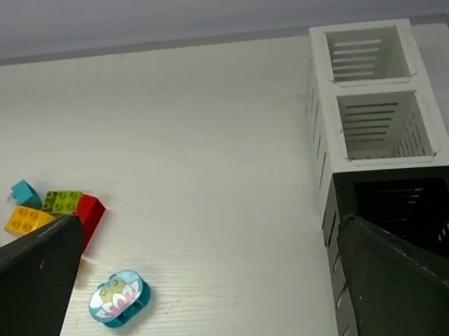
L/R of the containers seen at (383, 125) w.r.t. gripper: Right
gripper approach offset of the containers seen at (383, 125): 10 inches
